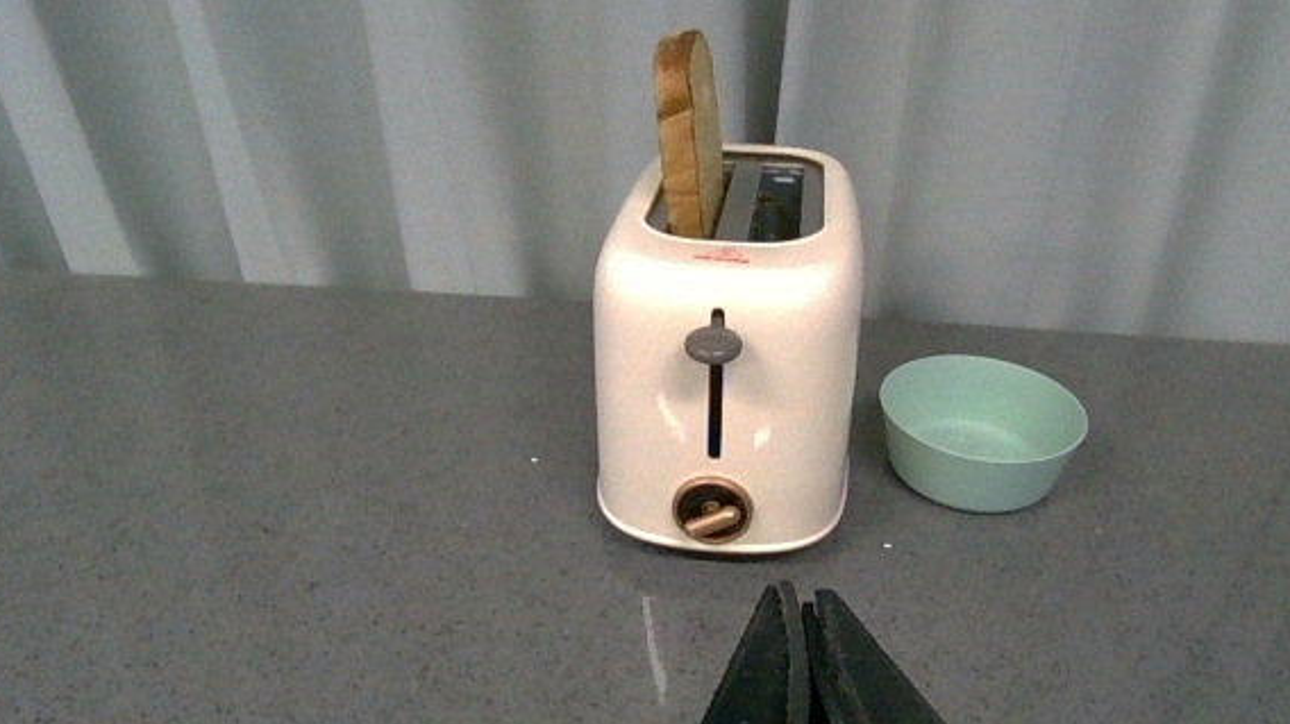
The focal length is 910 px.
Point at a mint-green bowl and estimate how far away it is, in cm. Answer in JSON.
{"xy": [982, 432], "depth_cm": 58.0}
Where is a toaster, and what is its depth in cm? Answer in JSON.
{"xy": [725, 334], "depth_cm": 38.0}
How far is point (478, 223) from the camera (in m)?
0.720
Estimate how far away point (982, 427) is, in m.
0.582
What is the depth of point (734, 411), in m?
0.413
